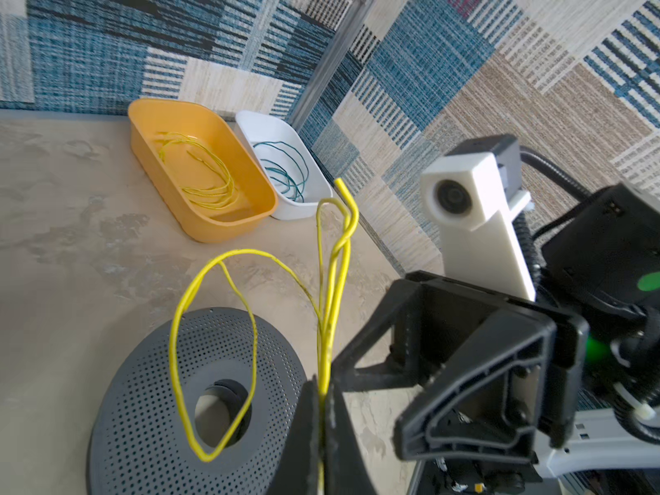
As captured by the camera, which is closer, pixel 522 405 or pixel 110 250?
pixel 522 405

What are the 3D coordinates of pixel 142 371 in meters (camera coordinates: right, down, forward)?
(-0.167, 0.103, 0.246)

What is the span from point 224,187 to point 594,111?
66.5cm

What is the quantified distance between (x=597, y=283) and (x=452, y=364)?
124 millimetres

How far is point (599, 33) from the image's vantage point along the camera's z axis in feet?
1.50

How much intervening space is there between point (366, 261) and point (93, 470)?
0.55m

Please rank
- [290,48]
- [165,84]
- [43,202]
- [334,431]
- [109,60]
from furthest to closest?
[290,48], [165,84], [109,60], [43,202], [334,431]

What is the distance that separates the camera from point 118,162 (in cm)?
41.3

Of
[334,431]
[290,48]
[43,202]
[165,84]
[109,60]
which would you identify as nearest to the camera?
[334,431]

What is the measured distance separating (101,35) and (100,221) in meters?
0.26

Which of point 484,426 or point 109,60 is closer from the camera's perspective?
point 484,426

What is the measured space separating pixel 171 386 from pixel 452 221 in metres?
0.27

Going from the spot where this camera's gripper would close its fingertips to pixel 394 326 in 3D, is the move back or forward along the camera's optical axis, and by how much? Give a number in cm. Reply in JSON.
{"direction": "forward", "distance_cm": 8.8}

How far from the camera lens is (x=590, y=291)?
0.582 feet

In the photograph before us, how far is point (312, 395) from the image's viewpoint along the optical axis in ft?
0.27

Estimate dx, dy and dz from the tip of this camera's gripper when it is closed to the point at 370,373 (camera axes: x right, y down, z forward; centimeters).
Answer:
(2.6, 2.1, 7.0)

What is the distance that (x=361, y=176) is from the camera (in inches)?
30.57

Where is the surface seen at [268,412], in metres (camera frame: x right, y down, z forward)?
(-0.064, 0.160, 0.293)

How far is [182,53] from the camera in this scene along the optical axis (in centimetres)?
48.2

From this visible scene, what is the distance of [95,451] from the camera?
20.5 centimetres

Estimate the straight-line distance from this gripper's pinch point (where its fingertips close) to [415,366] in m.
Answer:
0.12

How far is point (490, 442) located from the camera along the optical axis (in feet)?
0.42

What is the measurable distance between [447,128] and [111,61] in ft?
2.10

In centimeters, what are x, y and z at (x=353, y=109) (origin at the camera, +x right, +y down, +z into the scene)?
(6.2, -34.9, 73.5)

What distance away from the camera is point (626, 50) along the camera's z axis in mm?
448

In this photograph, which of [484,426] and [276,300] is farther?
[276,300]

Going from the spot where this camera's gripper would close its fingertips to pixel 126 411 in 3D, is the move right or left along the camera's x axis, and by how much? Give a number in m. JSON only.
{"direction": "left", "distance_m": 0.163}
